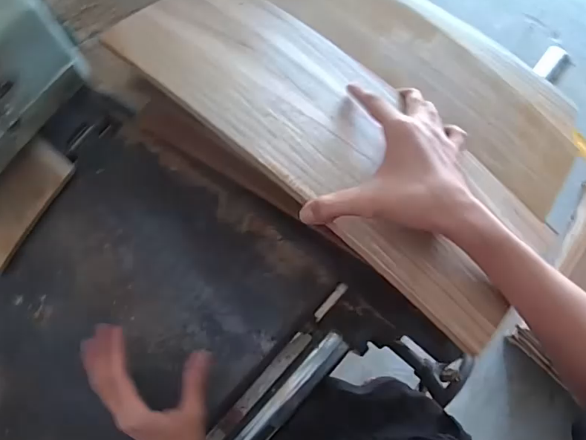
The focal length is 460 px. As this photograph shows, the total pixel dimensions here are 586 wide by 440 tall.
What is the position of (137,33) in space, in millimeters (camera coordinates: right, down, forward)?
(-169, -216, 463)

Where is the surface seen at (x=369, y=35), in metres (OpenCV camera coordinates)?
(0.091, -0.228, 0.521)

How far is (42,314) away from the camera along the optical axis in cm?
53.2

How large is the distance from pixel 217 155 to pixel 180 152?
53mm

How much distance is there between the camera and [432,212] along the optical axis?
0.33 m

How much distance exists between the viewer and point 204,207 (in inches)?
23.06

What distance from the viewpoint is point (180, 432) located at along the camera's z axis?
409 mm

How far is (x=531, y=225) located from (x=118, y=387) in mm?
441

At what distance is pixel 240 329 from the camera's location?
0.55 meters

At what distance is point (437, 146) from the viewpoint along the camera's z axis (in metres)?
0.36

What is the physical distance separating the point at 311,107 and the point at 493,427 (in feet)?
4.40

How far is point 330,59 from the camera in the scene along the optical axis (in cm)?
46.9

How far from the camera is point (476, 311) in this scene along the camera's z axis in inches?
14.11

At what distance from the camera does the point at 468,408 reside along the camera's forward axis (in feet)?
4.20

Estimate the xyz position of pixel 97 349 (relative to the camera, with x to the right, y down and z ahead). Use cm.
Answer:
(-20.5, 12.9, 43.3)
